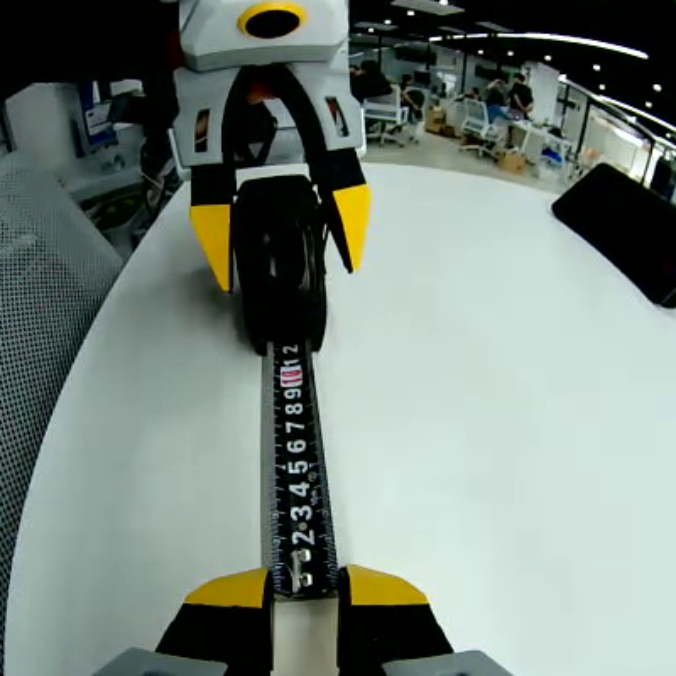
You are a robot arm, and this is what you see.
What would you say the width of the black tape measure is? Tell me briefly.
The breadth of the black tape measure is about 22 millimetres.

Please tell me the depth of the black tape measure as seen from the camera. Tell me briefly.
The distance between the lens and the black tape measure is 117 millimetres.

